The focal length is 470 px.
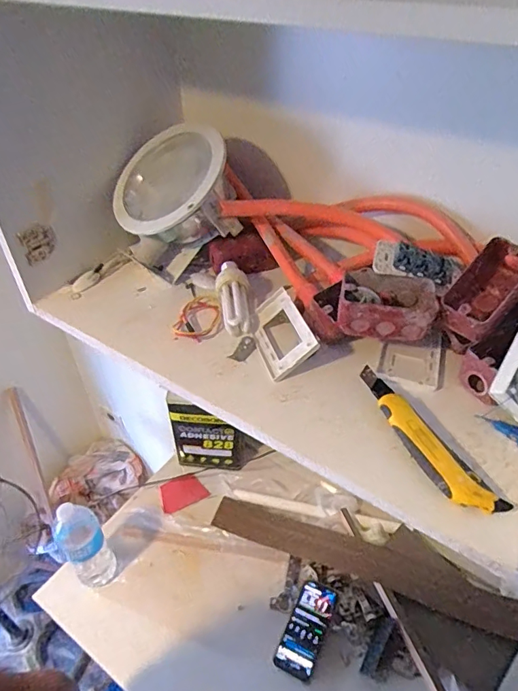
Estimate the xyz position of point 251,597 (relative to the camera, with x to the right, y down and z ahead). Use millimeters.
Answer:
(-16, 508, 941)

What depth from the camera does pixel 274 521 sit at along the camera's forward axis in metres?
1.039

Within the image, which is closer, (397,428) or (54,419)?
(397,428)

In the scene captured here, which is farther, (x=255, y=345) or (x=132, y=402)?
(x=132, y=402)

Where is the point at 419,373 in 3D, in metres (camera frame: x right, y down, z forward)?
(0.190, 0.033, 0.552)

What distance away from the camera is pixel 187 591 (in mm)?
960

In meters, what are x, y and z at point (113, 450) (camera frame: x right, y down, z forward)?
(-0.598, 0.431, 1.914)

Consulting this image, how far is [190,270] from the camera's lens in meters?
0.717

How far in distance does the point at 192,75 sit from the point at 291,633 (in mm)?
947

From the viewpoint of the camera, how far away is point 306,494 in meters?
1.088

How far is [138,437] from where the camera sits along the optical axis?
1865 mm

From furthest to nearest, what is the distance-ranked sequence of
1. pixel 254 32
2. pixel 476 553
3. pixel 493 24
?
pixel 254 32 → pixel 476 553 → pixel 493 24

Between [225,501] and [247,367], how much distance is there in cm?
61.4

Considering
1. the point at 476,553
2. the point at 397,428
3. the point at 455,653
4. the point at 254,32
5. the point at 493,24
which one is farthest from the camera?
the point at 455,653

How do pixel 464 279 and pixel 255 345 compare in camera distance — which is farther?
pixel 255 345

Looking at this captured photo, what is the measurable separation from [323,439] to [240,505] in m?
0.651

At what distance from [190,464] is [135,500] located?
0.151 meters

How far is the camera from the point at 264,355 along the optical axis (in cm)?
57.7

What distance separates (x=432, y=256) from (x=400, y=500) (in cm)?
28.8

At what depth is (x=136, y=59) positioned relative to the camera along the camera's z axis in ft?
1.726

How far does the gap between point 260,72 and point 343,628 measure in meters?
0.962

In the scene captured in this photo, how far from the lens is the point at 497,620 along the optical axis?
2.908 ft

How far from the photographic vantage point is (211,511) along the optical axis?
1063mm
